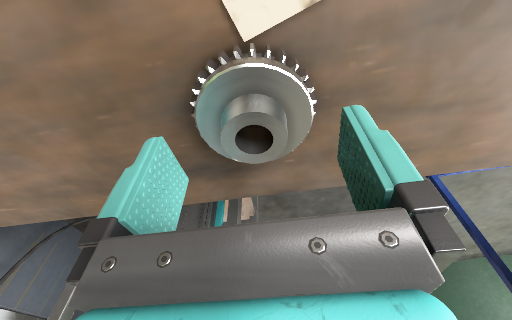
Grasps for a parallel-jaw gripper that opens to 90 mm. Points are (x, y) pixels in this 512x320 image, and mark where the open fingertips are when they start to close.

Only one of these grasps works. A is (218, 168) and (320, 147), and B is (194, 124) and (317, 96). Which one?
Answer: B

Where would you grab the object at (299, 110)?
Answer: [[190, 110], [317, 110]]

